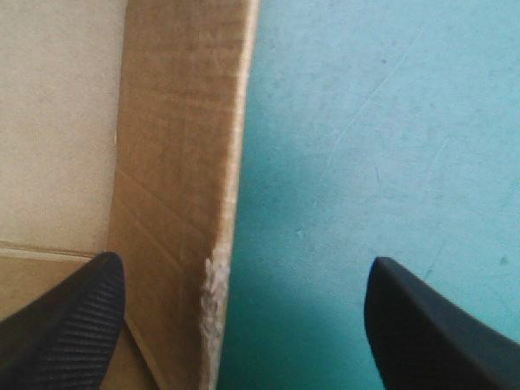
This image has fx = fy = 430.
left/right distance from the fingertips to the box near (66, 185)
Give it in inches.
My estimate is 3.2 inches to the left.

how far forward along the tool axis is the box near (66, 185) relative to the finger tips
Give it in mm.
Approx. 80 millimetres.

